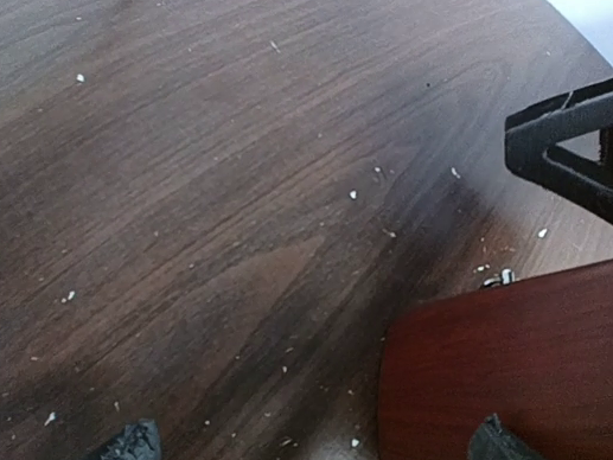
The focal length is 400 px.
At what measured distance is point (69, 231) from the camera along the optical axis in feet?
0.47

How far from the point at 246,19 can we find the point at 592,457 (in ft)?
0.84

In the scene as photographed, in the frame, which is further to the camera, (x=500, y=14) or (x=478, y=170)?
(x=500, y=14)

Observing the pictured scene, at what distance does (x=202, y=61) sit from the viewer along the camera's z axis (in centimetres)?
19.6

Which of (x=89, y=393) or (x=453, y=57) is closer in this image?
(x=89, y=393)

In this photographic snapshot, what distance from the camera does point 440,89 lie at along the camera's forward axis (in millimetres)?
236

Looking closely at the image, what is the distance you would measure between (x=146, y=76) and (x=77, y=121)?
0.139 feet

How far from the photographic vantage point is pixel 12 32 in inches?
6.86

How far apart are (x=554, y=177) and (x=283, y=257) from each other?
11.1cm

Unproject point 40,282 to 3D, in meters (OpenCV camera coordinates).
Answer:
(-0.105, 0.020, 0.133)

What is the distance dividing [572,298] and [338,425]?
3.86 inches

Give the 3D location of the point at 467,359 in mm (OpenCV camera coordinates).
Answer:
(49, 40, 111)

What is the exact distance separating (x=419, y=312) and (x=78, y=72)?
0.20m

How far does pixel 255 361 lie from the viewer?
0.473ft

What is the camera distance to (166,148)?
170 mm

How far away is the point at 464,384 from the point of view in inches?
4.28

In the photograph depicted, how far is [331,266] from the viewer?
0.17 meters

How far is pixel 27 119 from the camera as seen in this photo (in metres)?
0.16

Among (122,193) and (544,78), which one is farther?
(544,78)

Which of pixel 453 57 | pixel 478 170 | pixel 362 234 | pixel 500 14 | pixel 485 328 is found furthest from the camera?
pixel 500 14

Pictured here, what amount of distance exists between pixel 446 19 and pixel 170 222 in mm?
268

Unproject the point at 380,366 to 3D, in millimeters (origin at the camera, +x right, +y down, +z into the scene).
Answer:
(30, 56, 155)

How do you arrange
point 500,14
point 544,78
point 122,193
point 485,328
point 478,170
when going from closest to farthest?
point 485,328 < point 122,193 < point 478,170 < point 544,78 < point 500,14
